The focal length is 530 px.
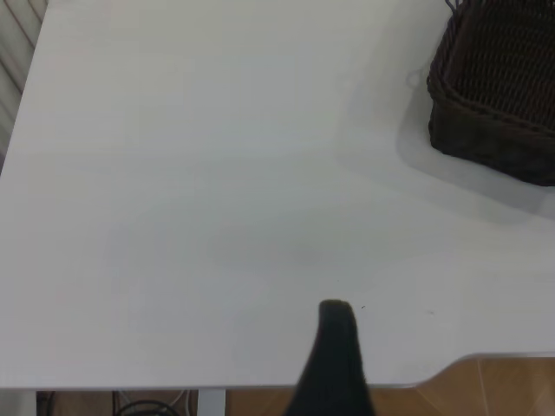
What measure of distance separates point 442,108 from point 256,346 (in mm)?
270

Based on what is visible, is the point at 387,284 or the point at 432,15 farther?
the point at 432,15

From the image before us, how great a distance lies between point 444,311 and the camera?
48.1cm

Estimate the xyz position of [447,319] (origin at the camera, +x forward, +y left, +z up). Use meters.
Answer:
(0.478, -0.146, -0.094)

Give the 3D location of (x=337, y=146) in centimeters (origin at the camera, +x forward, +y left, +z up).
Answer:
(55.9, -5.7, 7.1)

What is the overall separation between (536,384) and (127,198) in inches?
37.97

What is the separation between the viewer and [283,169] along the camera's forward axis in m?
0.549

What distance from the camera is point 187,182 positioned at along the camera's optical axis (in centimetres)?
54.3

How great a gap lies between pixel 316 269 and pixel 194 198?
0.143 meters

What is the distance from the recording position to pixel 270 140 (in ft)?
1.850

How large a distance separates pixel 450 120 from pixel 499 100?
0.382 feet

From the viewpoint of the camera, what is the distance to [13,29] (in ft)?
2.204

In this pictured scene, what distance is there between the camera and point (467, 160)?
54.8cm

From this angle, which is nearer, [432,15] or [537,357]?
[537,357]

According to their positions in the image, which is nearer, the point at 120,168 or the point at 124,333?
the point at 124,333

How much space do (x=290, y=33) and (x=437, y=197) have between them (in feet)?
0.862

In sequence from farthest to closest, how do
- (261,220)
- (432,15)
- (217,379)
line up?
(432,15) > (261,220) > (217,379)

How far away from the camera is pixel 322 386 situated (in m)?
0.089

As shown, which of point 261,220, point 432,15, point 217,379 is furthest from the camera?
point 432,15

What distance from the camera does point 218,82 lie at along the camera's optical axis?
598mm

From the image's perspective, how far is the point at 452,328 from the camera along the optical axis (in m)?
0.474

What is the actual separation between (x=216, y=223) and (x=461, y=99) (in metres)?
0.254

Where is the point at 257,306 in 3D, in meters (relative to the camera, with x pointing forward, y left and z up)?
(0.486, 0.023, -0.084)
